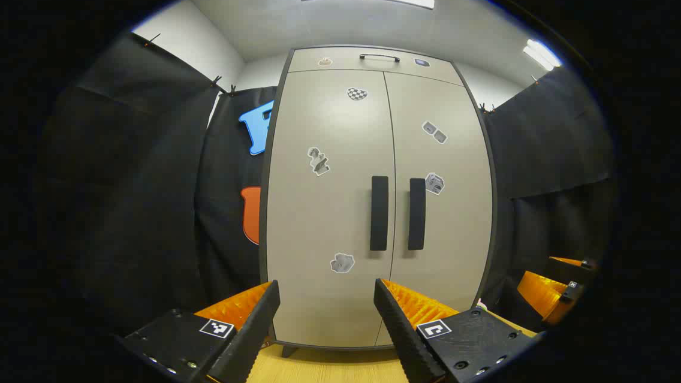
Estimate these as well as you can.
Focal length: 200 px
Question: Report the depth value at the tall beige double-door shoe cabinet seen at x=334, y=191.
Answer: 34.7 cm

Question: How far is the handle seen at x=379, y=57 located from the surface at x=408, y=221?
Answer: 48.2 cm

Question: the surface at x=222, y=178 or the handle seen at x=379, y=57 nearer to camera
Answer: the handle seen at x=379, y=57

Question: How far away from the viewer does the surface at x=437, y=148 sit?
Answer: 36.2 cm

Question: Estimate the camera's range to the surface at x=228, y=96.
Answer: 80.1 cm

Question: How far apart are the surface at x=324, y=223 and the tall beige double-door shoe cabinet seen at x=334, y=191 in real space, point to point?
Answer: 6.8 cm

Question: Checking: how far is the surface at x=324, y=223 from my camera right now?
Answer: 34.1 cm

